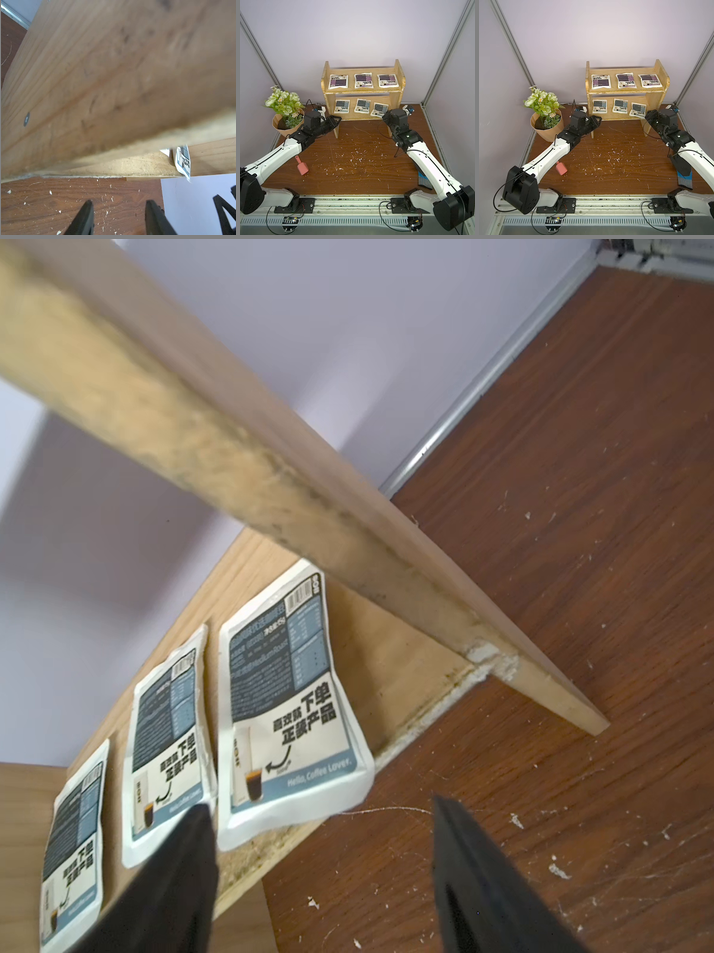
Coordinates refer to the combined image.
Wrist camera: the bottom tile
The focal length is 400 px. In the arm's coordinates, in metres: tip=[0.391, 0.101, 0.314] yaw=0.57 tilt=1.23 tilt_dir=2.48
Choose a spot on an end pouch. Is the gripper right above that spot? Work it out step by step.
End pouch: at (292, 709)
Spot straight below the gripper: (603, 886)
Gap right in the picture ≈ -0.059 m
Gap up in the picture ≈ 0.059 m
Picture right, in the arm's axes = (cos(yaw), sin(yaw)) = (cos(0.57), sin(0.57)) = (0.842, 0.540)
Picture up, in the arm's axes = (-sin(yaw), cos(yaw)) = (-0.540, 0.842)
Move = gap right × picture right + gap up × picture up = -0.059 × (0.842, 0.540) + 0.059 × (-0.540, 0.842) = (-0.082, 0.018) m
Goal = tip + move = (0.391, 0.101) + (-0.082, 0.018) = (0.309, 0.119) m
Length of the move = √((-0.082)² + 0.018²) = 0.084 m
Lined up (within 0.02 m)? 0.084 ≥ 0.02, so no
